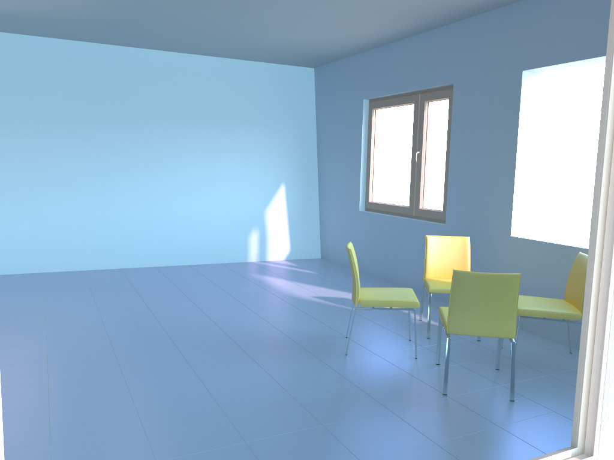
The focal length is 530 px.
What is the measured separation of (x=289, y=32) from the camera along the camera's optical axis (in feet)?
17.0

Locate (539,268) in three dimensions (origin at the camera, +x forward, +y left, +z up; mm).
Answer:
(3950, -1726, -283)

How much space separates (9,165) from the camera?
18.0 ft

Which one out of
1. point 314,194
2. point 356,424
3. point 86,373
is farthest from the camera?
point 314,194

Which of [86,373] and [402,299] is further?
[402,299]

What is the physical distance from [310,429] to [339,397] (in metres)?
0.39

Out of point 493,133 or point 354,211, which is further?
point 354,211

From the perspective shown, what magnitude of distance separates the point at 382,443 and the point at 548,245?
7.29ft

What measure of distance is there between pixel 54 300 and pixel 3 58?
268 cm

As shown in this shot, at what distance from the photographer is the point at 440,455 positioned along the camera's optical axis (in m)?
2.30

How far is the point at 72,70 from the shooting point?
5743mm

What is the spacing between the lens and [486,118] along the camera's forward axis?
14.3 ft

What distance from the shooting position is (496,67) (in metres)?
4.26

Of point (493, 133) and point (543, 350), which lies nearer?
point (543, 350)

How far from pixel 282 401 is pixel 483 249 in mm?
2425

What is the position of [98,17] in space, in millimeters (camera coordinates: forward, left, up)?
(4774, 1871, 1914)

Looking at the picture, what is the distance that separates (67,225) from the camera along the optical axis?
579cm

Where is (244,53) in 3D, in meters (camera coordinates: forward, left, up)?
(6.18, 0.73, 2.06)

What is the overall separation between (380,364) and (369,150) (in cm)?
323

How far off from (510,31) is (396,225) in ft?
7.08

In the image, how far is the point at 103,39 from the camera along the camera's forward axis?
5.65 m

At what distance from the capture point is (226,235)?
6507 mm

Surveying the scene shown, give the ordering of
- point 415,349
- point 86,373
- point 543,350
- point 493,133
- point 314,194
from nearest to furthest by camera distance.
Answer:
point 86,373 < point 415,349 < point 543,350 < point 493,133 < point 314,194
